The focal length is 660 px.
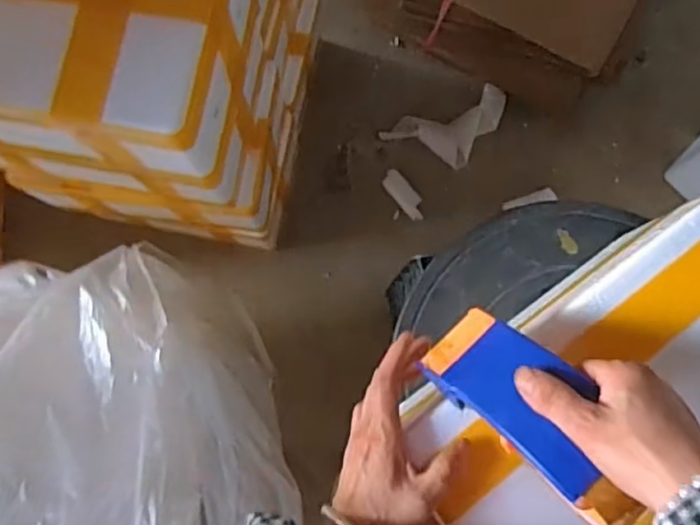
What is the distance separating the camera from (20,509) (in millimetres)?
746

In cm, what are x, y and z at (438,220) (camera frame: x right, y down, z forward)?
(15.8, -7.6, 115.9)

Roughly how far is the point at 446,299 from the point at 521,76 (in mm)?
618

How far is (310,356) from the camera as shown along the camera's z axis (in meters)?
1.105

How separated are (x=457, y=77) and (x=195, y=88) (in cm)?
75.1

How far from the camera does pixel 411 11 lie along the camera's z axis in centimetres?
112.6

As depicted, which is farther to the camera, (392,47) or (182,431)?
(392,47)

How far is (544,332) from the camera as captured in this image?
47.7 centimetres

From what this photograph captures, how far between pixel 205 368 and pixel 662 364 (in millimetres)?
522

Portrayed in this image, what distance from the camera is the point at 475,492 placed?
0.458 metres

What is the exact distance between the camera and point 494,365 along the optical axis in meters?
0.415

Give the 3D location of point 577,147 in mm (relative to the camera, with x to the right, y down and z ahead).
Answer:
(408, -207, 1158)

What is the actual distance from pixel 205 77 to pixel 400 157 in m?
0.661

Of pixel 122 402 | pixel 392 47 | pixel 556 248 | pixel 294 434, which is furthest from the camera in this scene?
pixel 392 47

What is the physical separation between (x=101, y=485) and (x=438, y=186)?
71.0 cm

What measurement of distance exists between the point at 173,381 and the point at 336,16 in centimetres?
77.6

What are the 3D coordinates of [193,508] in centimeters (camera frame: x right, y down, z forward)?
(-18.9, 29.6, 81.8)

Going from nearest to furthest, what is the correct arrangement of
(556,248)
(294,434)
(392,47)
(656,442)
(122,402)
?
(656,442) → (556,248) → (122,402) → (294,434) → (392,47)

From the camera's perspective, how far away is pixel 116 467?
780mm

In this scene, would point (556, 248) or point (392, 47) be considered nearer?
point (556, 248)

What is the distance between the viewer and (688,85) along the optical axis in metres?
1.207

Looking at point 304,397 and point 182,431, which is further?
point 304,397

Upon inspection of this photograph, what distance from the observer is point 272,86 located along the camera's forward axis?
85.8cm
